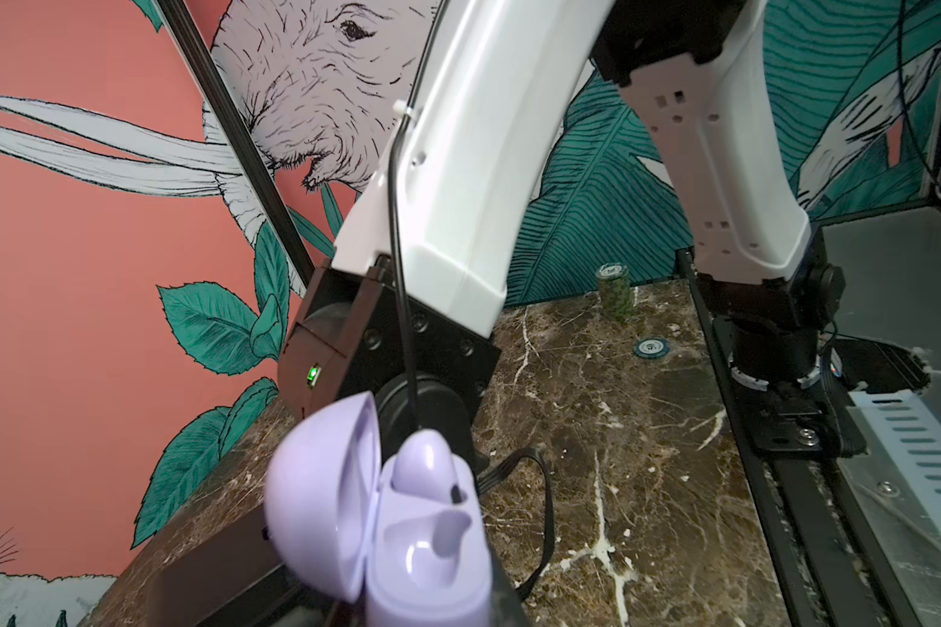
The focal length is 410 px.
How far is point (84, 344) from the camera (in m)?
0.584
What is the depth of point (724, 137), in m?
0.239
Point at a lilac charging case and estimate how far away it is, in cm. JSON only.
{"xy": [389, 544], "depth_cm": 6.5}
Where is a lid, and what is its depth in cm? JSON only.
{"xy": [324, 463], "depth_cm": 6.6}
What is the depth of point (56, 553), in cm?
52.4
